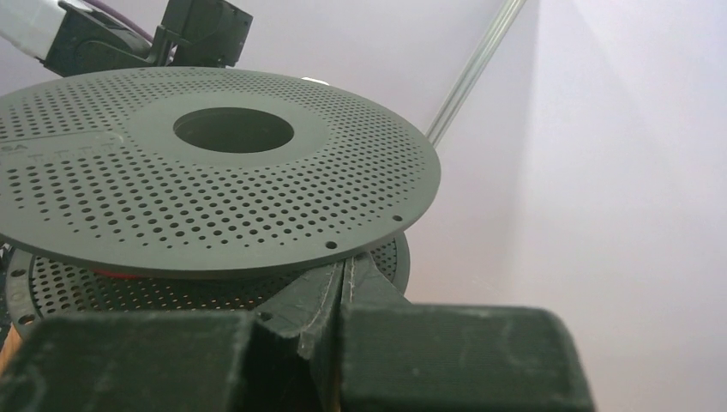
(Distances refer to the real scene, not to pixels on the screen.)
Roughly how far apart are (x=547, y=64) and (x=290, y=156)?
0.820 meters

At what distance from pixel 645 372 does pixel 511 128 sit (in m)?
0.507

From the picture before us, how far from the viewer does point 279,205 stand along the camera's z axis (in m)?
0.127

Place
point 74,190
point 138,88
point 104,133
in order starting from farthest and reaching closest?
1. point 138,88
2. point 104,133
3. point 74,190

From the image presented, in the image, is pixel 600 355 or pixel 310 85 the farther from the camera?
pixel 600 355

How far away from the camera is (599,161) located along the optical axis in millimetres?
657

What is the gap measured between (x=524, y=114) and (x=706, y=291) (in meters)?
0.449

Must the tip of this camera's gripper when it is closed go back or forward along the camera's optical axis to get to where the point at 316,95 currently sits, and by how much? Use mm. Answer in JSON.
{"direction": "forward", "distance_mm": 71}

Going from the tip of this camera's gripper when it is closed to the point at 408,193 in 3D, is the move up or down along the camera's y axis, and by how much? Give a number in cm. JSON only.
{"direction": "up", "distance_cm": 2.2}

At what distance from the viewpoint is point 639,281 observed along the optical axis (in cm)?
56.2

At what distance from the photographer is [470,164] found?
874 millimetres

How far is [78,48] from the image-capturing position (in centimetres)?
31.0

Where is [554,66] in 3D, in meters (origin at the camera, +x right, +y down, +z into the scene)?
(0.413, -0.291, 0.775)

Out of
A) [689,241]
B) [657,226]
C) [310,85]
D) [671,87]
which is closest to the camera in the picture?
[310,85]

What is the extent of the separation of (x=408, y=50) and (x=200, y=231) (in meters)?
0.830

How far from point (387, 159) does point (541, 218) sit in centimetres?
63.9

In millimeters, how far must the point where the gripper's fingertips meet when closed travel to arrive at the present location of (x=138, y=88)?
138

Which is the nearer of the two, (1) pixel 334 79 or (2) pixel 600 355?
(2) pixel 600 355

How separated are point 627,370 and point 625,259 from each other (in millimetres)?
166

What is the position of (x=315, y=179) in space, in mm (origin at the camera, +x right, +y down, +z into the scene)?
(-17, -9, 143)

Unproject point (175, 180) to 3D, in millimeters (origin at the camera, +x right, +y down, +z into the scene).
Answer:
(-64, -8, 127)

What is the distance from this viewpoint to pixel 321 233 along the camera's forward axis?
11.8 cm

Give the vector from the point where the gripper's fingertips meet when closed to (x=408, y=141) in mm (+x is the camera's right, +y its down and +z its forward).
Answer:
(31, -50, 40)

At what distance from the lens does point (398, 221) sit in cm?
13.1

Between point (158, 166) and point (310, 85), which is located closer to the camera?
point (158, 166)

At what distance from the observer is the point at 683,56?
1.973 feet

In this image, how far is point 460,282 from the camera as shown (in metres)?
0.803
